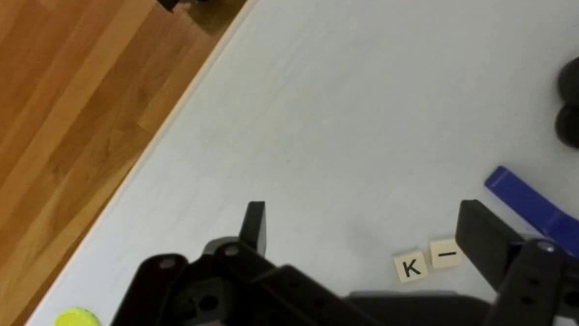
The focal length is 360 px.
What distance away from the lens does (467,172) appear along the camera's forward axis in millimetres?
214

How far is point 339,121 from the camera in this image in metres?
0.214

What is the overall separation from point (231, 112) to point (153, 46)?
0.749m

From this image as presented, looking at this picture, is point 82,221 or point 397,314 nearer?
point 397,314

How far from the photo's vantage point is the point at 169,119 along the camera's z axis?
0.225 m

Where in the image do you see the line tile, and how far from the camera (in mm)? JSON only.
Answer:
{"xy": [445, 253], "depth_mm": 226}

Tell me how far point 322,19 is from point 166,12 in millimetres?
754

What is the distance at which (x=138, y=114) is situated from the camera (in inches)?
36.00

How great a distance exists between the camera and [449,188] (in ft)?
0.712

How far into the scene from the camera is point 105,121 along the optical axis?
931 mm

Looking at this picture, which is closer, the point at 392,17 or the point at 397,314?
the point at 397,314

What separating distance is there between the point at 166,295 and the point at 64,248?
1145mm

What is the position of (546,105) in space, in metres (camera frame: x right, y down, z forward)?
(0.146, -0.032, 0.202)

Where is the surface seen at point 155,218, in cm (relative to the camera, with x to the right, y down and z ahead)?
(-8.9, 3.7, 24.0)

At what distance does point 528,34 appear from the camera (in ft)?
0.645

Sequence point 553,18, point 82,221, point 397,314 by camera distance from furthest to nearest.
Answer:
point 82,221, point 553,18, point 397,314

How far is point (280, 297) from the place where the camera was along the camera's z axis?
3.38 inches

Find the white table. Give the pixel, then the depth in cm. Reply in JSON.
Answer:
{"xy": [323, 113], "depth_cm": 21.5}

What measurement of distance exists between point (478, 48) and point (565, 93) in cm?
5.3
